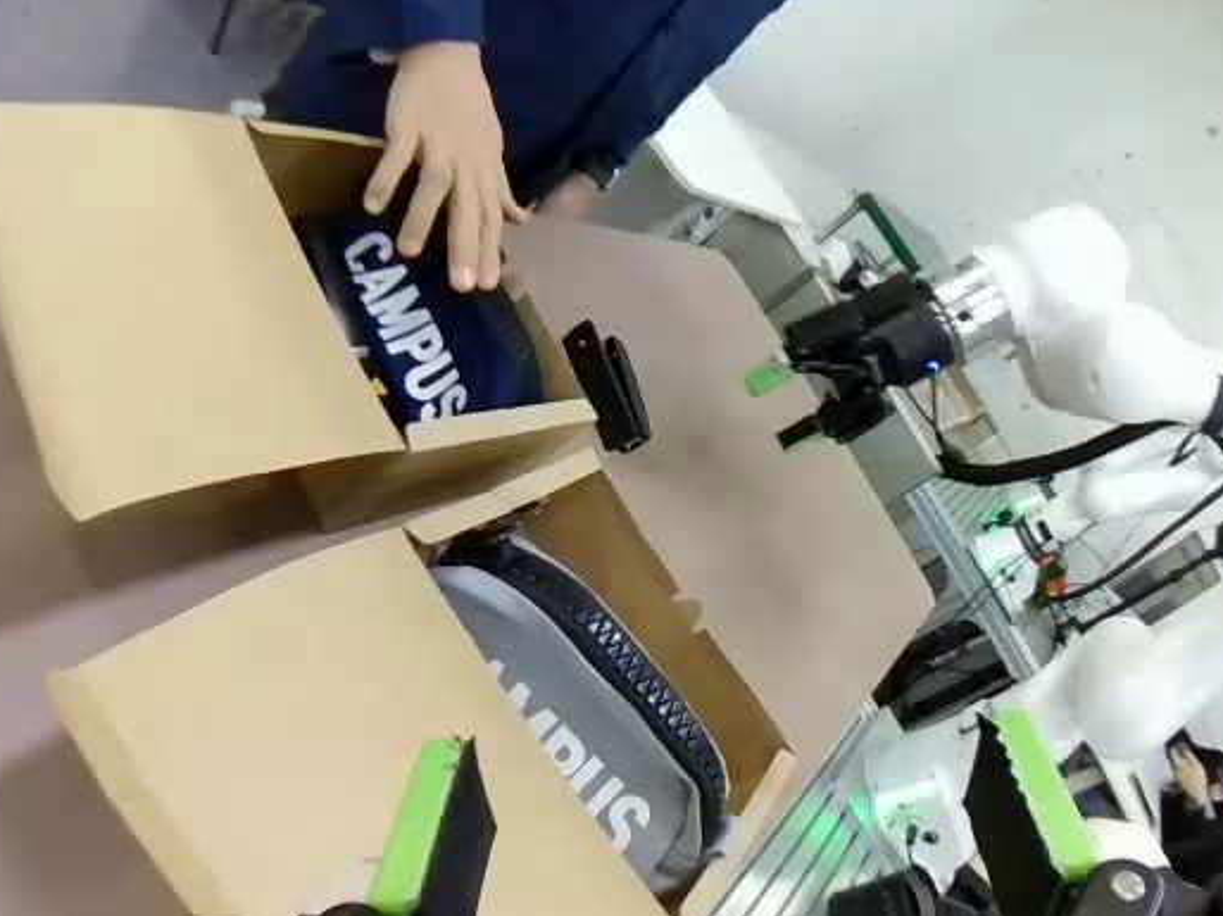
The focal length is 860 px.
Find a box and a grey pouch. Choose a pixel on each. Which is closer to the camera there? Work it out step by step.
Box: at (182, 358), depth ~ 32.5 cm
Grey pouch: at (636, 755), depth ~ 39.6 cm
Depths: 32.5 < 39.6
Closer: box
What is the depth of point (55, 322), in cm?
27.3
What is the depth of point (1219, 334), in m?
2.920
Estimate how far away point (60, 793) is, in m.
0.279
